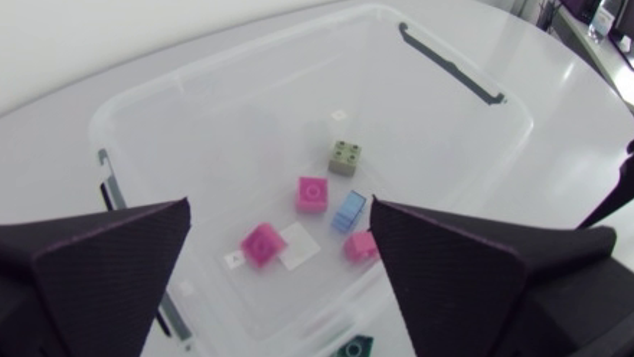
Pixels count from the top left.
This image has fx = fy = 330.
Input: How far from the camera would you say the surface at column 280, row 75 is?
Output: 25.5 centimeters
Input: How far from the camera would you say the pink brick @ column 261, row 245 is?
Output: 30.3 centimeters
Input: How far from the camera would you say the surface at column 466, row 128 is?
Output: 30.0 centimeters
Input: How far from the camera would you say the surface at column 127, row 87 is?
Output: 41.4 centimeters
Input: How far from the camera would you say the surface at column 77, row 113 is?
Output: 37.6 centimeters
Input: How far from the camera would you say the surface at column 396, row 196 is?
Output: 37.8 centimeters
